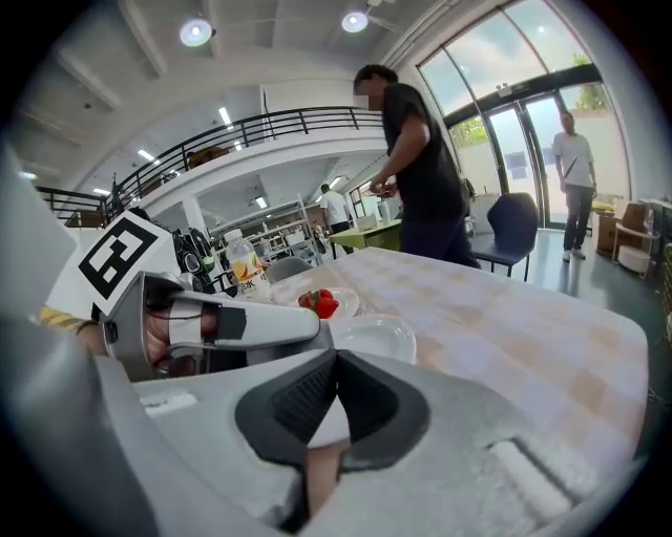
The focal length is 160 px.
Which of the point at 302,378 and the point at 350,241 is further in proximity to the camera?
the point at 350,241

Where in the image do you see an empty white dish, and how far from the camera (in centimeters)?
(370, 339), 16.0 centimeters

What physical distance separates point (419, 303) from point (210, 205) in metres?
4.506

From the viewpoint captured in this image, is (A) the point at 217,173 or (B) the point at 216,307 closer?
(B) the point at 216,307

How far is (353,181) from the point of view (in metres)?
4.905

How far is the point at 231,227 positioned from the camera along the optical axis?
9.621ft

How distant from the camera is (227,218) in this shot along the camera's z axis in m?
3.797

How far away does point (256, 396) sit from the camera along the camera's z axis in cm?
4.8

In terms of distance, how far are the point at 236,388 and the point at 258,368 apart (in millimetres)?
20

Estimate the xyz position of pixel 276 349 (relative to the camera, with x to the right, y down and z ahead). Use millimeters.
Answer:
(-45, 60, 104)

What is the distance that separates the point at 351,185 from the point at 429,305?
553.5 cm

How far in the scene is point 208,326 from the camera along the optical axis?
0.245 feet

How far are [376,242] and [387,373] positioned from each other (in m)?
1.383

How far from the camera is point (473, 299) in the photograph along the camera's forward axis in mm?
167

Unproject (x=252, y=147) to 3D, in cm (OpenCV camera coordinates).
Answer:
(-157.0, -222.0, 228.1)

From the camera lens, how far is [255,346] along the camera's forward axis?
0.085 metres

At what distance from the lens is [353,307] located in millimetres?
230

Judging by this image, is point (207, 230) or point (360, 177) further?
point (360, 177)
